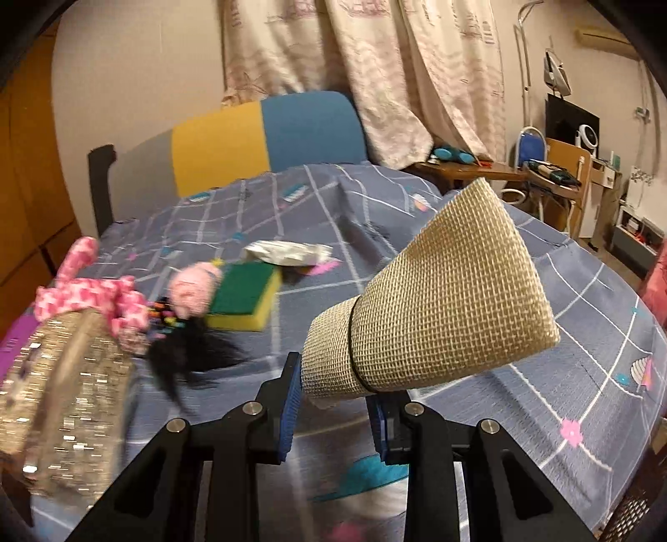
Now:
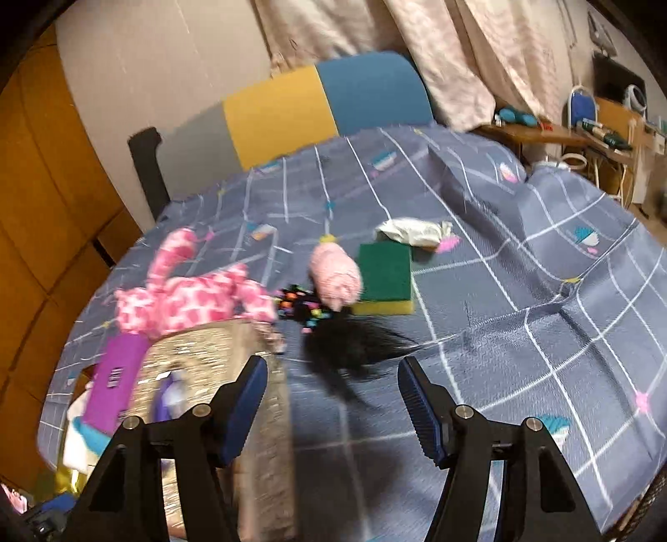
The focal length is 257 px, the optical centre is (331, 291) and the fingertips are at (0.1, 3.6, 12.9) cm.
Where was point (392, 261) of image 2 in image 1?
[251, 279]
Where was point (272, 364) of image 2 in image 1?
[115, 355]
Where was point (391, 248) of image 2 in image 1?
[256, 267]
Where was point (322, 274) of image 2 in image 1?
[173, 282]
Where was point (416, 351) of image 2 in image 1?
[244, 364]
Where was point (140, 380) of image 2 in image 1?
[22, 347]
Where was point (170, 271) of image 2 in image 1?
[74, 273]
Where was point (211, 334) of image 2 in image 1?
[69, 316]
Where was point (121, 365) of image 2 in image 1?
[17, 337]
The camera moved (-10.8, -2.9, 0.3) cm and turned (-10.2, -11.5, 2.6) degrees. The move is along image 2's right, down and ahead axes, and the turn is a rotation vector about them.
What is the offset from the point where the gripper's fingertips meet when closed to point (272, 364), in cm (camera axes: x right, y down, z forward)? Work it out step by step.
Same point in image 1: (115, 355)
Lens distortion: too large to triangulate
Estimated depth ≈ 20.1 cm
Right of the camera ≈ -4.8 cm
Down from the camera ≈ 6.0 cm
From the fingertips = (right, down, depth) − fingertips = (-4.8, 6.0, 20.1) − (0.1, 3.6, 12.9) = (-4.9, 2.4, 7.2) cm
Between the fingers? no
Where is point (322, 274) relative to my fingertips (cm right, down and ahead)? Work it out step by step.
Same point in image 1: (173, 282)
Lens distortion: too large to triangulate
Estimated depth ≈ 25.1 cm
Right of the camera = (x − centre x) × depth / focal length = (322 − 331) × 25.1 / 257 = -0.9 cm
Down from the camera = (y − centre y) × depth / focal length = (274 − 291) × 25.1 / 257 = -1.7 cm
From the fingertips = (right, down, depth) − fingertips = (-0.9, -1.7, 25.1) − (0.1, 3.6, 12.9) = (-1.0, -5.3, 12.2) cm
Between the fingers? no
